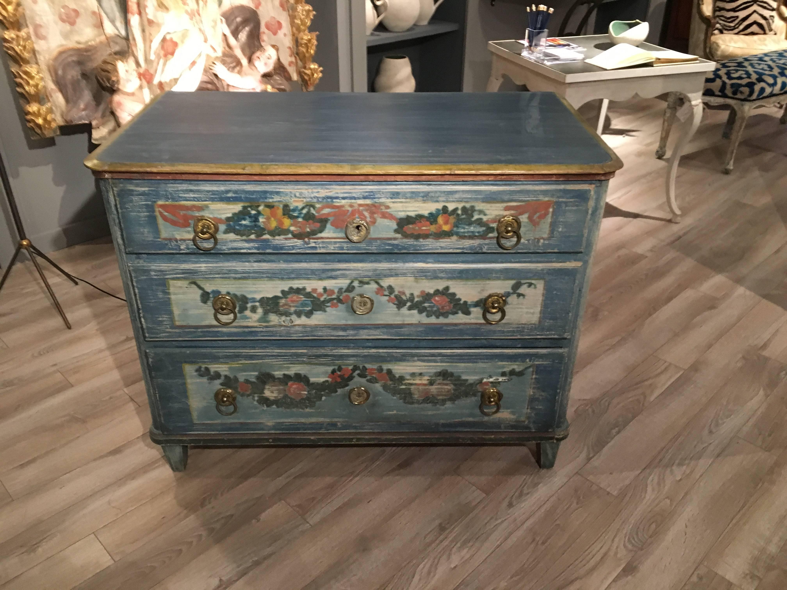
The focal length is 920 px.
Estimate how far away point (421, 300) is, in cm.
206.5
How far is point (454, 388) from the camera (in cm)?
219.2
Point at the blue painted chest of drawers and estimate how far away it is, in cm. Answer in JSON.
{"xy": [357, 265], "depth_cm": 201.2}
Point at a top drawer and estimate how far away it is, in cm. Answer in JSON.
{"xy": [356, 214], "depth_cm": 194.7}
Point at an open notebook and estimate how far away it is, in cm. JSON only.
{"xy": [636, 57], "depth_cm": 312.9}
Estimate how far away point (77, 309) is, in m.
2.97
